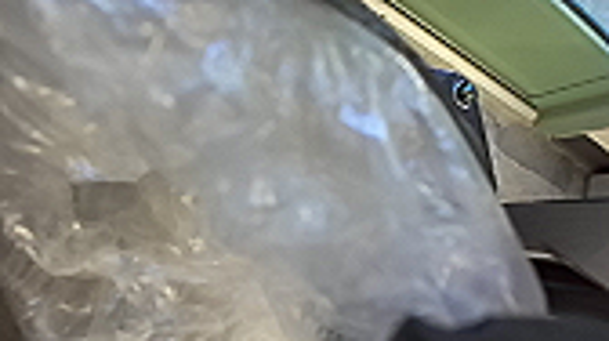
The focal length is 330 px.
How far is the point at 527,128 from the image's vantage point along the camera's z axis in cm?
116.7

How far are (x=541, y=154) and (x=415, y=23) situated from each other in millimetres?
671

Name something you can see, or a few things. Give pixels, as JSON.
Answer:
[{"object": "trash bag", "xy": [299, 183]}]

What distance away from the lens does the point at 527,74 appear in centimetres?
114.9

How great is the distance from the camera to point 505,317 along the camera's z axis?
7.9 centimetres

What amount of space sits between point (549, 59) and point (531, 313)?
1.217m

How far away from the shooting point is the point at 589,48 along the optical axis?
0.943m

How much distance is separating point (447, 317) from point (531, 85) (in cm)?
133.5

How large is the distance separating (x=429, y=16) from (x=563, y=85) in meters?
0.511

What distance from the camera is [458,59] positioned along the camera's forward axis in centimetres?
104.4

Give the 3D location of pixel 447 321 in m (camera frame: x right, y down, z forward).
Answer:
(0.047, 0.050, 0.109)

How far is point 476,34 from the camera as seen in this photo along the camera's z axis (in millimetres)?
1114

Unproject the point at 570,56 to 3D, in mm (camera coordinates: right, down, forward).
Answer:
(816, -351, 1005)

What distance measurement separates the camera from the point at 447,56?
1036mm

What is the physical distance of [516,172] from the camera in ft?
3.543
